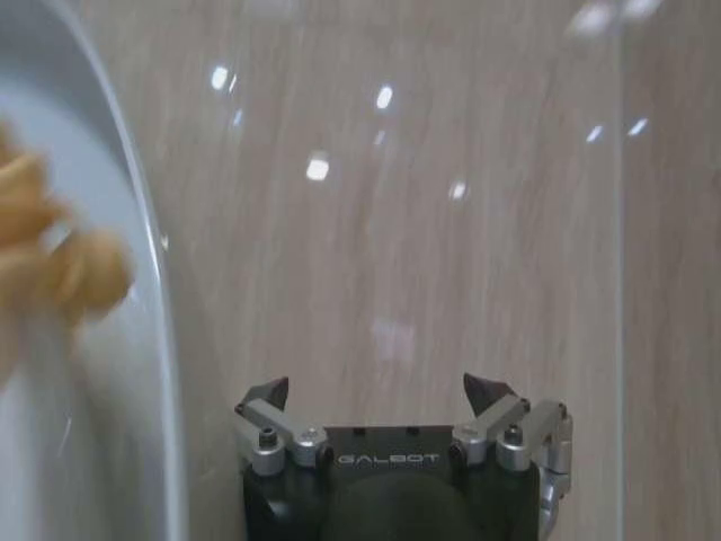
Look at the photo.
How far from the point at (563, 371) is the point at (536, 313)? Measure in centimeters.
6.1 centimetres.
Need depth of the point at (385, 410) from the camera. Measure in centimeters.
43.1 centimetres.
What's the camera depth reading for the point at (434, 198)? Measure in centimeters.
46.4 centimetres.
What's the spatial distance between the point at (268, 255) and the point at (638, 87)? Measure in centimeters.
49.8 centimetres.
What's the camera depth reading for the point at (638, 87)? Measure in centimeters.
46.7 centimetres.
